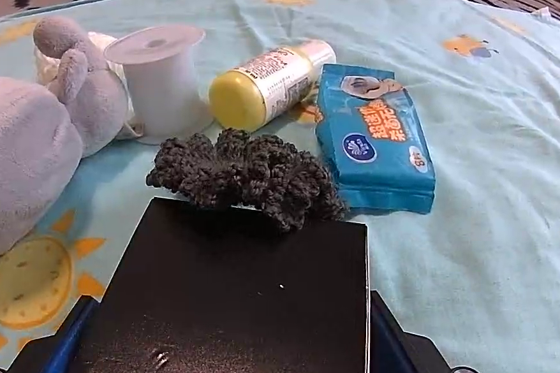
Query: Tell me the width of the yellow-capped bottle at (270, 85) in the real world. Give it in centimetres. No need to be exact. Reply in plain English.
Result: To fit around the yellow-capped bottle at (270, 85), the fingers should spread 3 centimetres.
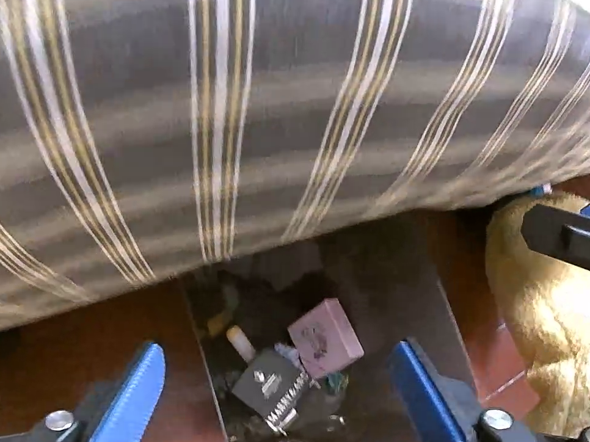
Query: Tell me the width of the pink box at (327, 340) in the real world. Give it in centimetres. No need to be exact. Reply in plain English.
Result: To fit around the pink box at (327, 340), the fingers should spread 7 centimetres.
